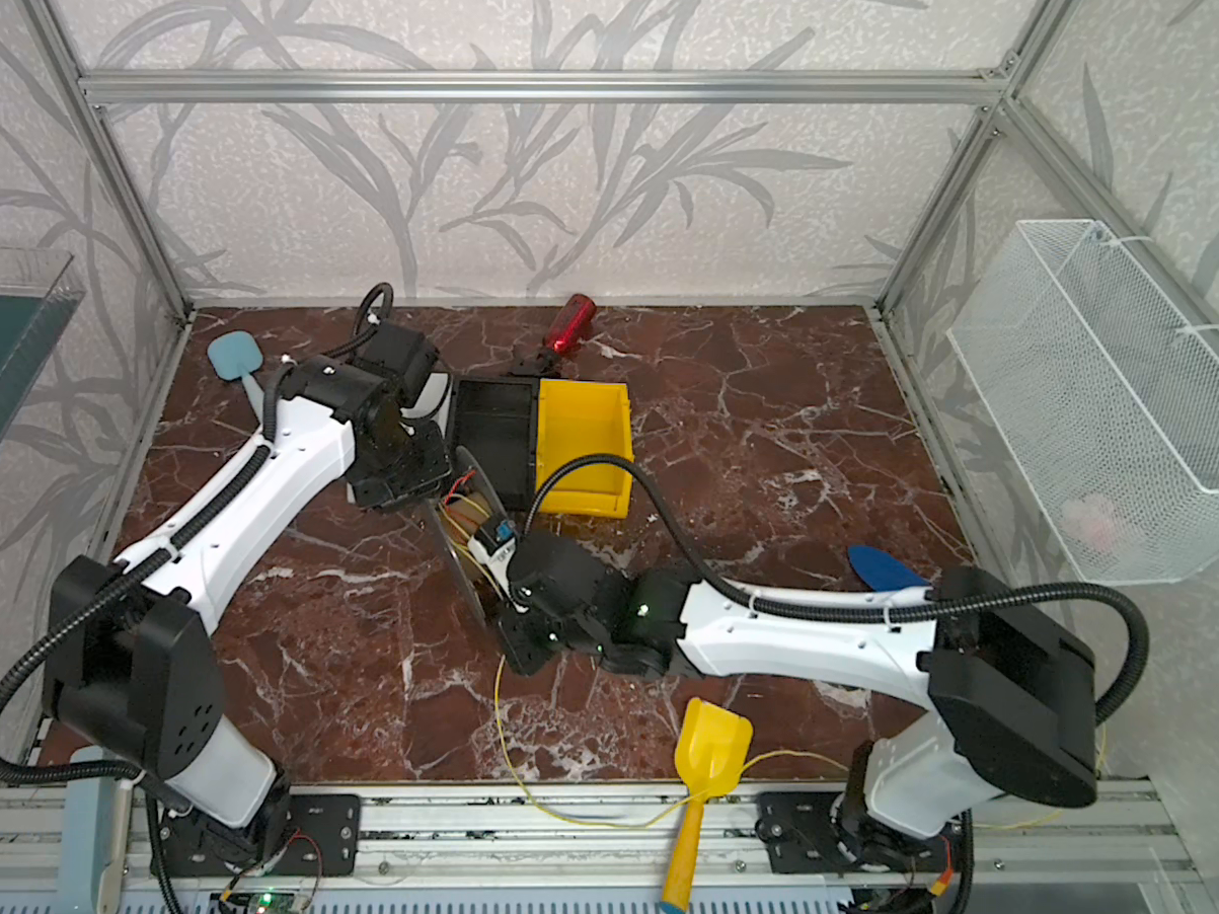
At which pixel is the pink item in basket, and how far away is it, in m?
(1092, 517), 0.744 m
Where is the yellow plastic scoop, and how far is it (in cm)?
(712, 740), 80.4 cm
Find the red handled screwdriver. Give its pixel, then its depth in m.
(576, 318), 1.168 m
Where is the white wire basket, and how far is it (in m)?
(1150, 442), 0.635 m
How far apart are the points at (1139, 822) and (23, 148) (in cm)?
143.5
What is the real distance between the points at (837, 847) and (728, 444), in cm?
49.2
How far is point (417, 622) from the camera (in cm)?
89.6
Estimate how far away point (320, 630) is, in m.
0.894
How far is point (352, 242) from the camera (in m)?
1.192
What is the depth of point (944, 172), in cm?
108.1
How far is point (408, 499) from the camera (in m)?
0.746
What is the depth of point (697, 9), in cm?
91.9
